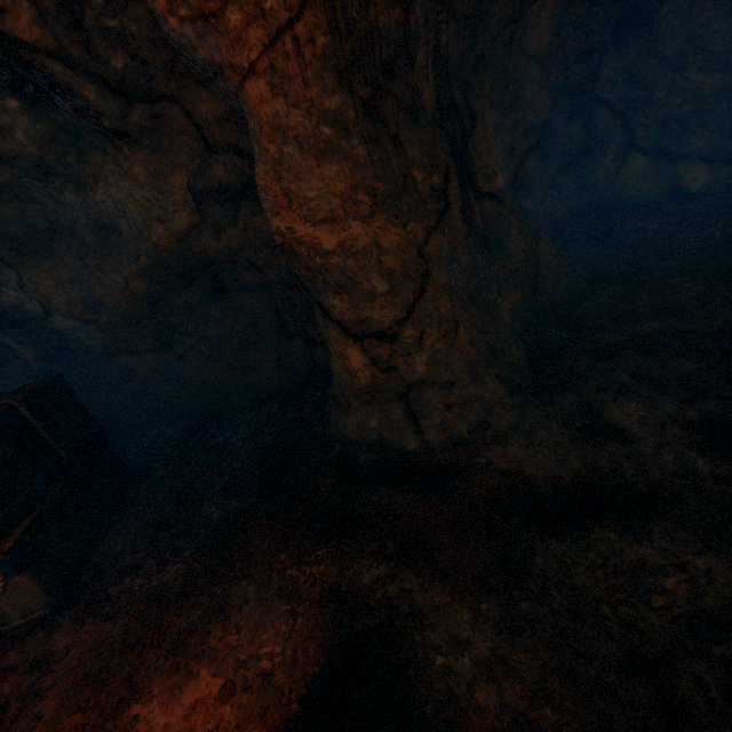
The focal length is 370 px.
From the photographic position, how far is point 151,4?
2768 mm

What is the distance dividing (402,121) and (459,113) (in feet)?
6.34

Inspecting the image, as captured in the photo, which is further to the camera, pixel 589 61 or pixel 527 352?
pixel 589 61

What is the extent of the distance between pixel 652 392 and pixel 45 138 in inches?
278

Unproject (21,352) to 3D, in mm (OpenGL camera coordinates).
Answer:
(-6095, 232, -6469)

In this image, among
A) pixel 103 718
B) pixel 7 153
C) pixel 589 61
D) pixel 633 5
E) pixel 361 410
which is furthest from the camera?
pixel 589 61

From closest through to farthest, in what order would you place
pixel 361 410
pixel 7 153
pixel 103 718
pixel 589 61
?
pixel 103 718
pixel 361 410
pixel 7 153
pixel 589 61

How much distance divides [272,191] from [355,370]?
176cm

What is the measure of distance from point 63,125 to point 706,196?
11365 millimetres

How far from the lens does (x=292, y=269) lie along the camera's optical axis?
4020 millimetres

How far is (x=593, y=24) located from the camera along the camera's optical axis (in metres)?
6.39

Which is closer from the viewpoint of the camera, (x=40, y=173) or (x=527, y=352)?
(x=527, y=352)

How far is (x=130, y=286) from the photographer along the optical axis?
5426 millimetres

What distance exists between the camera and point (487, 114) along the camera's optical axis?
17.9ft

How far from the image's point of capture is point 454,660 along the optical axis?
2.03 m

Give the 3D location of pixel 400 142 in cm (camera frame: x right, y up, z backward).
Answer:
(32, 206, -337)

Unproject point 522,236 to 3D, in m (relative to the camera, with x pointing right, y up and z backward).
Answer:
(2.35, 1.96, -5.52)

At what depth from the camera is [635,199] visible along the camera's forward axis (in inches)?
344

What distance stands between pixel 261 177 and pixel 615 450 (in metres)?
3.71

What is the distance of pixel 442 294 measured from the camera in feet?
11.8

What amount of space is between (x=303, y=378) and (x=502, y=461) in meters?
3.54

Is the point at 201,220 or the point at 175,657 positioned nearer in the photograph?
the point at 175,657

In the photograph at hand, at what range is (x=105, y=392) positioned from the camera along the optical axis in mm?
6559
